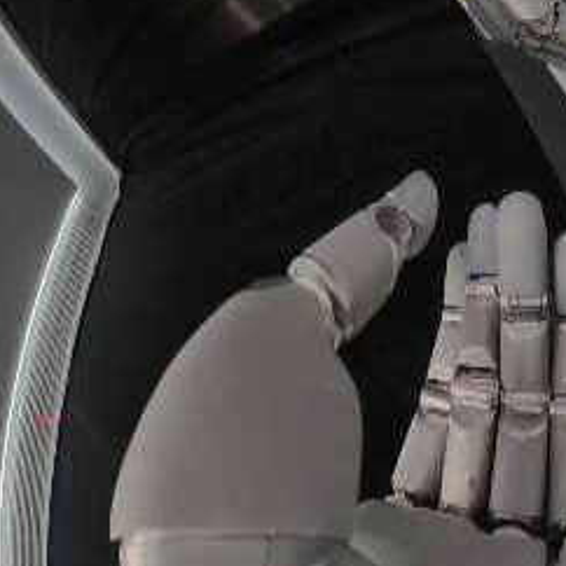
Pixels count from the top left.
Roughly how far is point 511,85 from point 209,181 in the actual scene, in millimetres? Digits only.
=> 1014
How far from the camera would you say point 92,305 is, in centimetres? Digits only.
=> 150.4
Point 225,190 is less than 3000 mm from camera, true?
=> yes
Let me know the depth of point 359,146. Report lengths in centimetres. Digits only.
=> 80.9
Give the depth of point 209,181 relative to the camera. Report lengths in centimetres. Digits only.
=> 120.7
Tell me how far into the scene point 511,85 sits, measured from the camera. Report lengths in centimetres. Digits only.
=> 50.6
